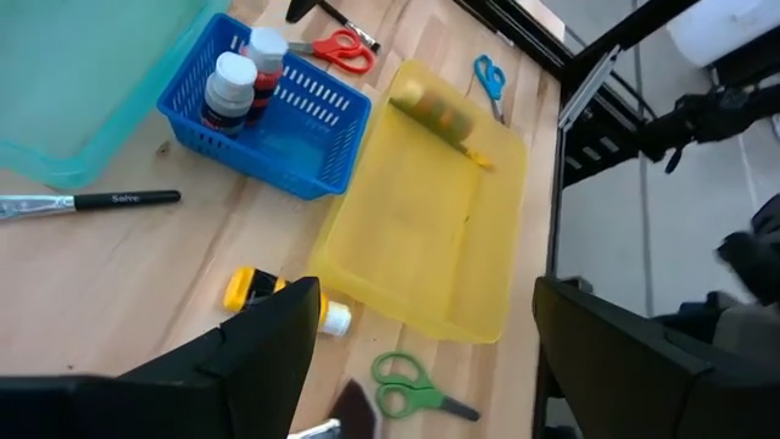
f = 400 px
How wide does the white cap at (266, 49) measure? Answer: 0.025 m.
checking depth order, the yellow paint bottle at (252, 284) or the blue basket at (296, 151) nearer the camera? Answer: The yellow paint bottle.
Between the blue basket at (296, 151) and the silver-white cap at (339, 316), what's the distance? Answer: 0.167 m.
